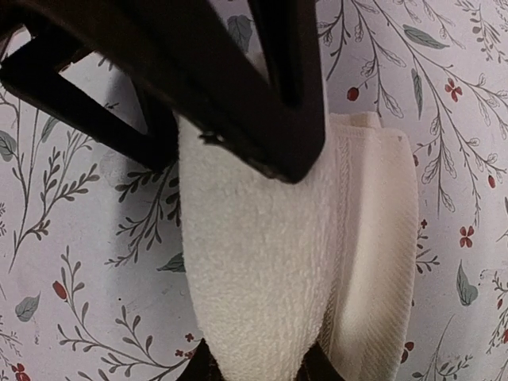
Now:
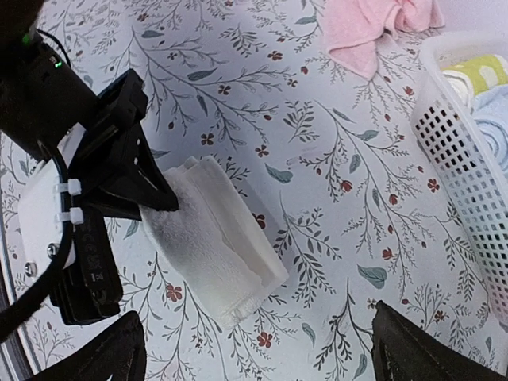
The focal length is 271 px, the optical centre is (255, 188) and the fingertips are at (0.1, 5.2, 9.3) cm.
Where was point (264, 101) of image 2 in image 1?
[495, 150]
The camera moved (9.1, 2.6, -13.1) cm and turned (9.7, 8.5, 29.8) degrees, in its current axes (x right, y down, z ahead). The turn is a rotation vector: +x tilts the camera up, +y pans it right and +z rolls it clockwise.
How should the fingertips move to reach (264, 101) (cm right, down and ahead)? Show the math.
Match in image 1: (495, 150)
Lens distortion: too large to triangulate
Depth ≈ 27.5 cm
Right of the camera ≈ 1.0 cm
Down from the camera ≈ -9.2 cm
Offset = (right, down, depth) − fingertips = (1.0, -9.2, 27.5) − (0.1, 5.2, 9.3) = (0.9, -14.4, 18.2) cm
Between the fingers? no
